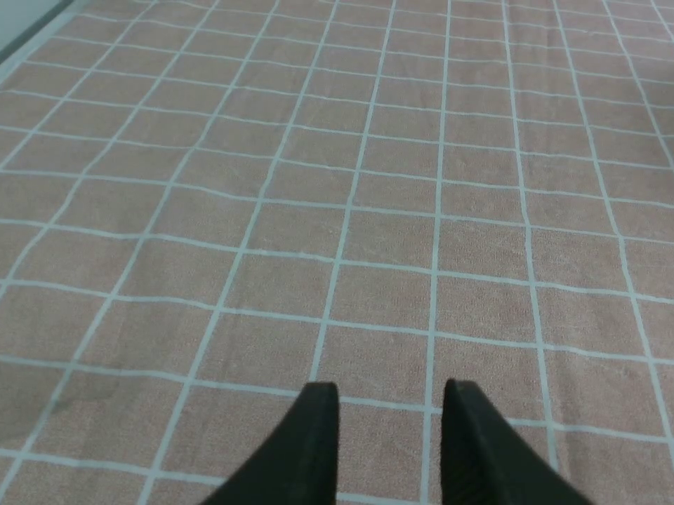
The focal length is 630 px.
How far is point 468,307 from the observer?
29.3 cm

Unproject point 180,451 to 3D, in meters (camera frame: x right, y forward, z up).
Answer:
(-0.057, 0.236, -0.073)

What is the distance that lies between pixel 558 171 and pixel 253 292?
0.202 metres

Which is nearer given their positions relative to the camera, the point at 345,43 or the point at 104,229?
the point at 104,229

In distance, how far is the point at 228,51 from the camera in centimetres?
47.5

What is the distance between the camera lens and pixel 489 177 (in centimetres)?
37.0

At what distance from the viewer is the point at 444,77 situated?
45.9 centimetres

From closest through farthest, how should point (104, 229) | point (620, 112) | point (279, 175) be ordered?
point (104, 229)
point (279, 175)
point (620, 112)

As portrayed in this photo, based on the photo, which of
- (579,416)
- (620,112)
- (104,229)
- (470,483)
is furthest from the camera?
(620,112)

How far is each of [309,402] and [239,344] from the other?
0.174 meters

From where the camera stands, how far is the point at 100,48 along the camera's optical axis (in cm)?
46.9

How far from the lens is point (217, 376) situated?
26.1 centimetres

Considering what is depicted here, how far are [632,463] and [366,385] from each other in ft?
0.348

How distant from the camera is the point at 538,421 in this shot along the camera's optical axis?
0.248 metres

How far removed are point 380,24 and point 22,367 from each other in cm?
38.6

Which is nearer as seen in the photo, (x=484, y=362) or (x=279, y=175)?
(x=484, y=362)

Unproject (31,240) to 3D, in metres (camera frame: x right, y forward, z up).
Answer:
(-0.148, 0.317, 0.006)

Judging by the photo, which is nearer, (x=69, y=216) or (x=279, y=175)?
(x=69, y=216)

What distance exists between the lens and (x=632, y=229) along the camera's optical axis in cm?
33.9

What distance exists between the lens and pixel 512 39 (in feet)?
1.686

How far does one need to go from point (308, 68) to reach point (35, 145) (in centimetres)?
18.9

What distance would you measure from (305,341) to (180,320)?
2.21 inches

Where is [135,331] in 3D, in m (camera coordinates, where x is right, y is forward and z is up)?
(-0.087, 0.278, -0.034)
